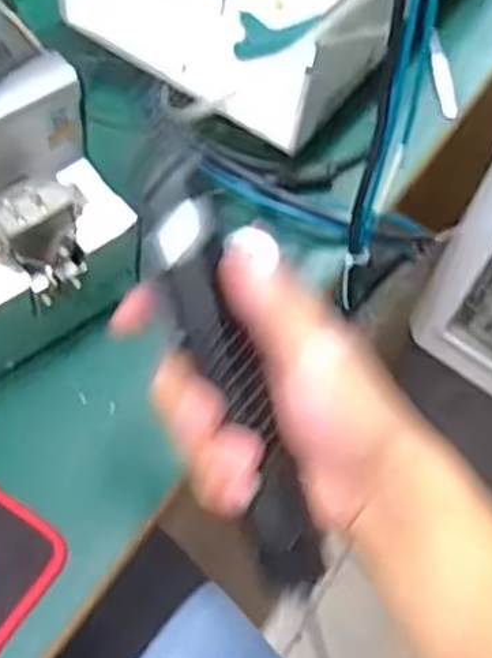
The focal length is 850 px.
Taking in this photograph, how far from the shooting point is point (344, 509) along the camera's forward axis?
40.2 centimetres

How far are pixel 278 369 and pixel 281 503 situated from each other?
6.2cm

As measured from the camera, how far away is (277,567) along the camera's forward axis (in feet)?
1.288

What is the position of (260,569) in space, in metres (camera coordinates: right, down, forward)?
(0.006, 0.112, 0.393)

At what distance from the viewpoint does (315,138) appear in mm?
612

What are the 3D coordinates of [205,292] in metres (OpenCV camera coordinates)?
(-0.019, -0.016, 0.377)

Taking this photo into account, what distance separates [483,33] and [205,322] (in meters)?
0.498

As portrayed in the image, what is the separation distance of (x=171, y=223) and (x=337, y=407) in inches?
4.32

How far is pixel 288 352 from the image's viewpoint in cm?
37.6

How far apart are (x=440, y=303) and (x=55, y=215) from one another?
0.569 meters

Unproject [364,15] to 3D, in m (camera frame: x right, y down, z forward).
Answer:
(0.082, -0.220, 0.612)

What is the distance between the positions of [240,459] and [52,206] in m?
0.184

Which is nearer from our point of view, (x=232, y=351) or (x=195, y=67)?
(x=232, y=351)

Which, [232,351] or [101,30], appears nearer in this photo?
[232,351]

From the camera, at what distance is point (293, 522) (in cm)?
39.1

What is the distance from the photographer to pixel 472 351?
958 mm

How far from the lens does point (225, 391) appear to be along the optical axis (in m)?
0.382

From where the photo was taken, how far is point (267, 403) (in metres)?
0.384

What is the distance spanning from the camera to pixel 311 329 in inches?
14.63

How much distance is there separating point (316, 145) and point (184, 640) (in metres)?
0.373
